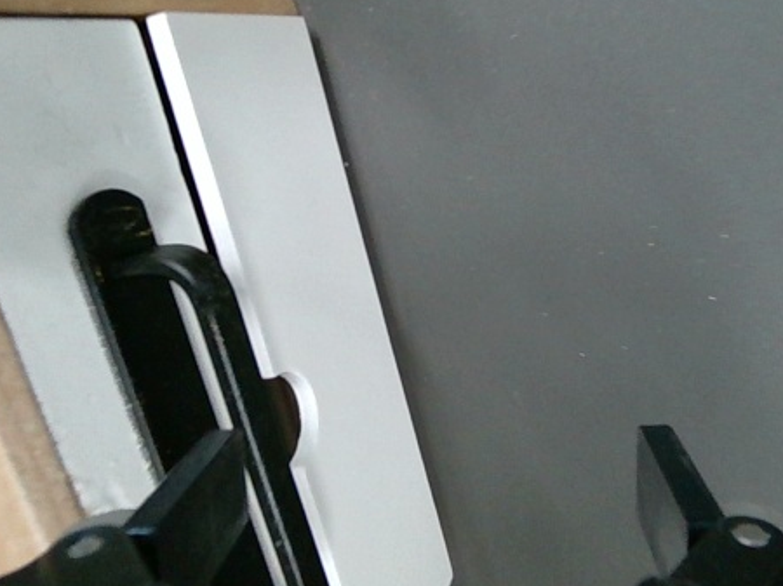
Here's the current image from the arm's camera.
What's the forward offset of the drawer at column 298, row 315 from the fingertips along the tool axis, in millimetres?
Around 114 millimetres forward.
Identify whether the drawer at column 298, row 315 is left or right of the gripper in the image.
I'd say left.
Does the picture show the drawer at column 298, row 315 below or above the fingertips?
In the picture, the drawer at column 298, row 315 is above the fingertips.
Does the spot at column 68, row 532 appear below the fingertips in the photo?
Yes.
